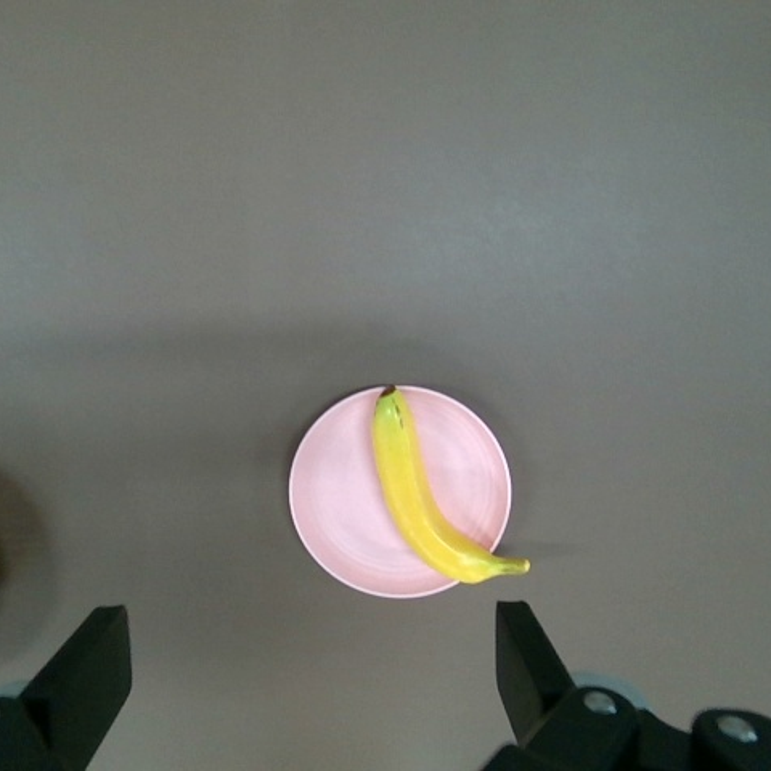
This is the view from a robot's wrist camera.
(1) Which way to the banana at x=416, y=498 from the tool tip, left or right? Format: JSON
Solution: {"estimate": "right"}
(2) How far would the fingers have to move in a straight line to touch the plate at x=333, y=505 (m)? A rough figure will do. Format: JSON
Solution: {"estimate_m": 0.41}
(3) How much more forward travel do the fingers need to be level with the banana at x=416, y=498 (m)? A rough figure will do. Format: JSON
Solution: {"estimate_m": 0.36}
